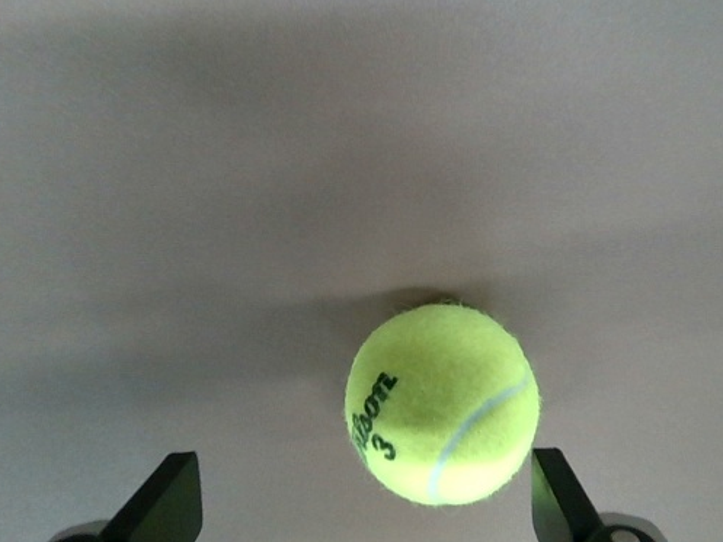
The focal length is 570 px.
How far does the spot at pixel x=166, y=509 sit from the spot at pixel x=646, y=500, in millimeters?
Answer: ~233 millimeters.
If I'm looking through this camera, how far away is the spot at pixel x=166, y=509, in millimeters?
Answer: ~133 millimeters.
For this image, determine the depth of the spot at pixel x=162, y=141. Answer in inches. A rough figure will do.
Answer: ~8 inches.
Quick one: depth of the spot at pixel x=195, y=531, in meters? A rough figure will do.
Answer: ~0.15 meters.
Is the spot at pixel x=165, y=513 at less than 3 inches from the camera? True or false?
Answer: False.
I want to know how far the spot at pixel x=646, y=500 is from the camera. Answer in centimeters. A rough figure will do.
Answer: ~27 centimeters.
